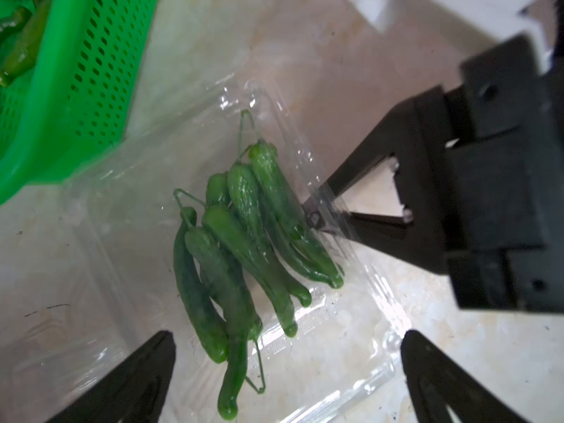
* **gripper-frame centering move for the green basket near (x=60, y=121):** 14 cm left, 7 cm up
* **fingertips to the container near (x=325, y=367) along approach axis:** 6 cm
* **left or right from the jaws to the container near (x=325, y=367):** right
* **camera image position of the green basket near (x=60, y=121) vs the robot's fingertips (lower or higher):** higher
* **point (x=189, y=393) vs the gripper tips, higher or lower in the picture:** lower
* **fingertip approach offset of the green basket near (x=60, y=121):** 10 cm
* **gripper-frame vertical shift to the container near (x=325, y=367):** 11 cm down
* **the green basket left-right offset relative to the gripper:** 14 cm left
